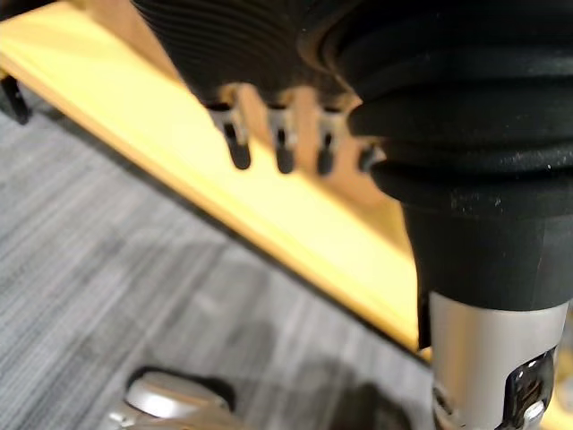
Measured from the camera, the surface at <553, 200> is 48 millimetres away.
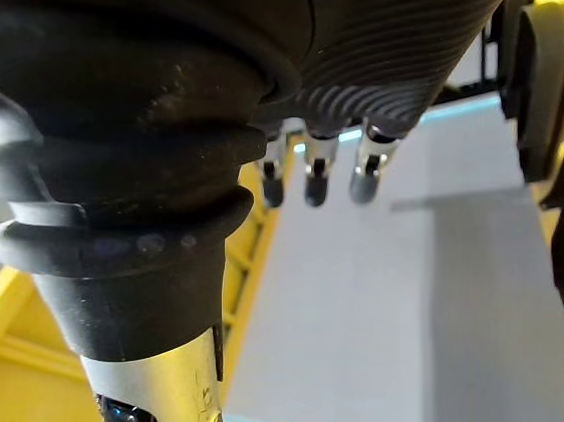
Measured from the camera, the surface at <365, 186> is 182 millimetres away.
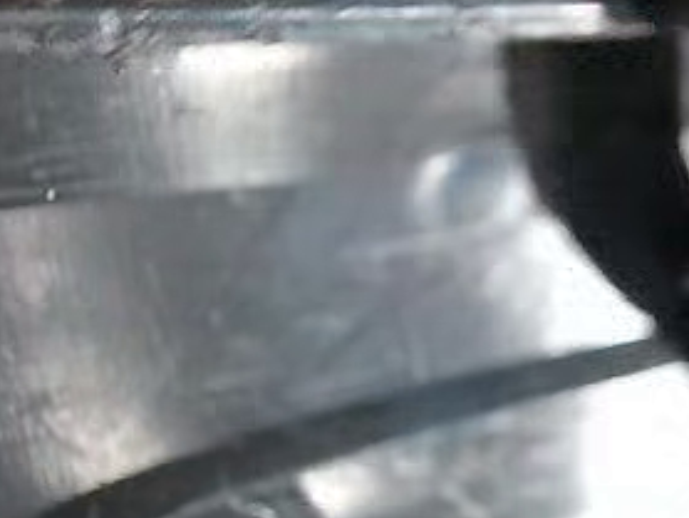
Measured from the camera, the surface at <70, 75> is 81 millimetres away.
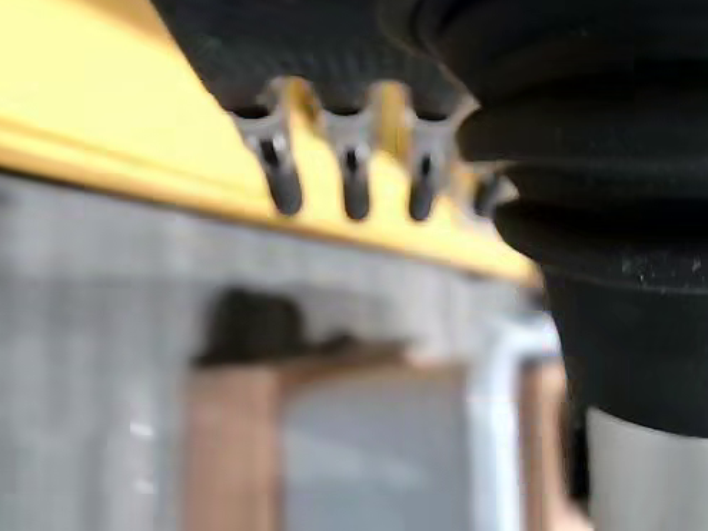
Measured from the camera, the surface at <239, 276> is 656 millimetres away.
